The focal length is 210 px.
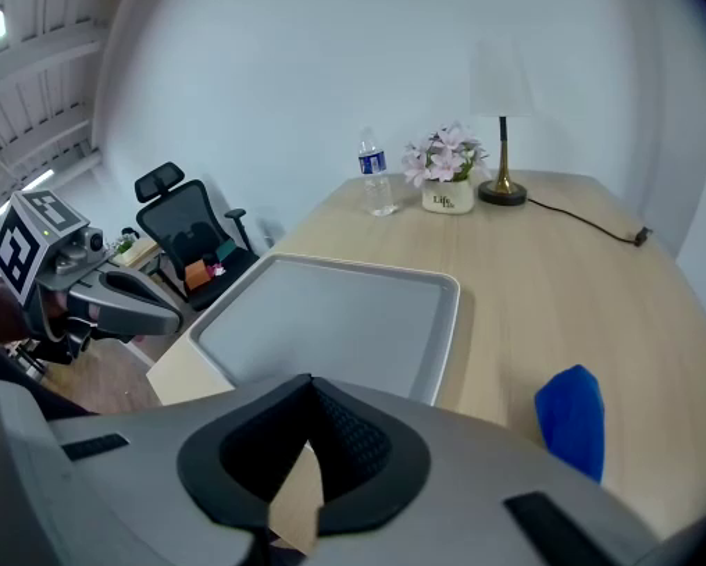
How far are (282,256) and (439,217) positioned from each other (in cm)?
37.8

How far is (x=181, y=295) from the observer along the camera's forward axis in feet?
3.352

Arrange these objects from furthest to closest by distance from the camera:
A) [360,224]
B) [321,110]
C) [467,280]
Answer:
[321,110]
[360,224]
[467,280]

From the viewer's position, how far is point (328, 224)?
579mm

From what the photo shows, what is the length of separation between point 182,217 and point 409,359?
1559 millimetres

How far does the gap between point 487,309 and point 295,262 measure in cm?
35.3

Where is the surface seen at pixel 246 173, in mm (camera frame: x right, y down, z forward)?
(-644, -688, 1096)

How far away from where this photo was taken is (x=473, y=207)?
19.16 inches

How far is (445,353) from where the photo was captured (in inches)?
8.31

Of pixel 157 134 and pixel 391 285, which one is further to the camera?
pixel 157 134

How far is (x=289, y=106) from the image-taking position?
2.472 ft

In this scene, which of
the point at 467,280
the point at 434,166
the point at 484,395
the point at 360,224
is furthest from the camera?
the point at 360,224

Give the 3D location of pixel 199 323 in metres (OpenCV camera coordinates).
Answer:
(-0.277, 0.079, 0.320)

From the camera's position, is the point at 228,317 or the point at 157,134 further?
the point at 157,134

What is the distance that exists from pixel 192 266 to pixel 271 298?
119.2 centimetres

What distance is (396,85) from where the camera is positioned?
1.928 ft

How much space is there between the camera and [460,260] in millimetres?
358

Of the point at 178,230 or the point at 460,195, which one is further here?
the point at 178,230

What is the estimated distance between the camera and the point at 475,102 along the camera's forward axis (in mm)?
379

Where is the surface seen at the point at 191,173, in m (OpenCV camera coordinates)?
(-1.278, -0.891, 1.250)

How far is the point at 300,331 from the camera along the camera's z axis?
294 mm

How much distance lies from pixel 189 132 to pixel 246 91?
683 millimetres

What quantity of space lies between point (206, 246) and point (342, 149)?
112.0cm
